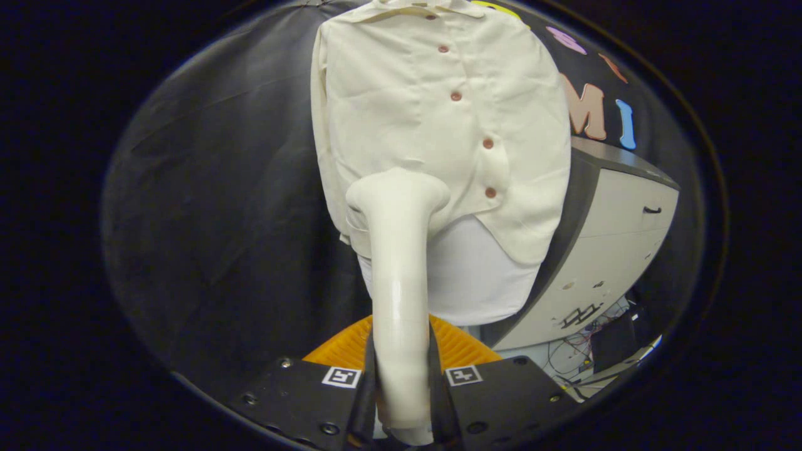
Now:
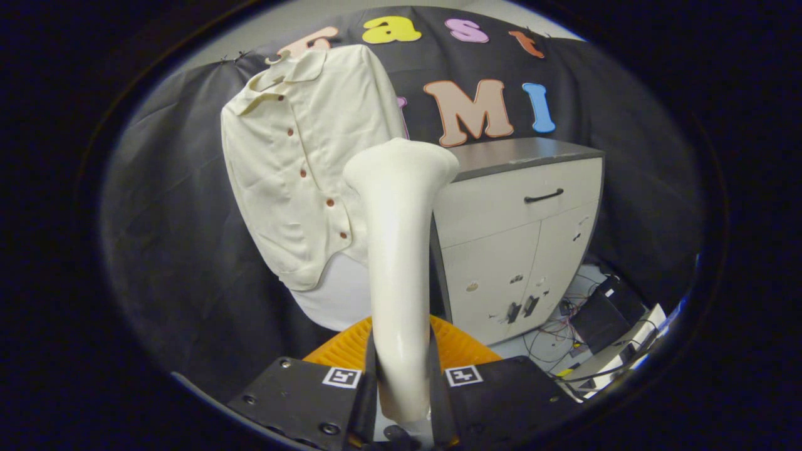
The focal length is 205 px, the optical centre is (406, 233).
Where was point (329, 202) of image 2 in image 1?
[487, 142]
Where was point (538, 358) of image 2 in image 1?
[552, 367]
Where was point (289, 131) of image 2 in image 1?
[442, 48]
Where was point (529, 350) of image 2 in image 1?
[549, 358]
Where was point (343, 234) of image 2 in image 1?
[491, 191]
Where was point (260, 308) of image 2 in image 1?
[295, 273]
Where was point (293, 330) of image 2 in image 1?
[328, 307]
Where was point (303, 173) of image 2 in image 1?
[456, 95]
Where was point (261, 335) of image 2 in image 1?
[286, 307]
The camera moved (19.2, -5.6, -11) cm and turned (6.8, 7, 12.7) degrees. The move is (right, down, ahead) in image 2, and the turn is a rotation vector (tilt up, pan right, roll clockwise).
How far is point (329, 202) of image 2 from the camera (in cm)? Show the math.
Match in image 1: (487, 142)
Lens distortion: too large to triangulate
Estimated depth ≈ 36.5 cm
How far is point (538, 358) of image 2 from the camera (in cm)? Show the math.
Match in image 1: (552, 367)
Lens distortion: too large to triangulate
Estimated depth ≈ 77.1 cm
